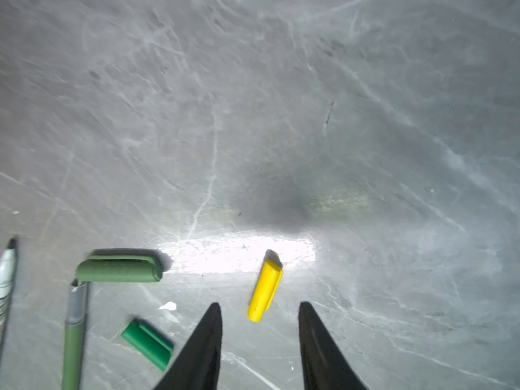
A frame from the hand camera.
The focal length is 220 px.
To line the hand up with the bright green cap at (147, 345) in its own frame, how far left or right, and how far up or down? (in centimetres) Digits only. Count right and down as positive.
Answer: [-8.5, 8.2]
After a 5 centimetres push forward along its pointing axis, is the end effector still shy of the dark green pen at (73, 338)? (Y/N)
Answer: N
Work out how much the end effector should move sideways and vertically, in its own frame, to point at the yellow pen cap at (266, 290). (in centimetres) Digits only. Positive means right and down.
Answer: [0.3, 3.6]
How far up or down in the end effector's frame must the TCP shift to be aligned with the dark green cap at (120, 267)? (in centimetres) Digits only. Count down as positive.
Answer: 2.6
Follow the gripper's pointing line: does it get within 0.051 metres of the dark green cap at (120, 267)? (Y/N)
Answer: N
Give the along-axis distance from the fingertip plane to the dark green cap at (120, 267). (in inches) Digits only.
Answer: 2.0
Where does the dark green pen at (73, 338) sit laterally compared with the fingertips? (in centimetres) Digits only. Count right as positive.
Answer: -14.3
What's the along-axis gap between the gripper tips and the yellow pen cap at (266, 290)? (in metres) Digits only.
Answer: 0.043
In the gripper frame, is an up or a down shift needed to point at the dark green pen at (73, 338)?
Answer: down
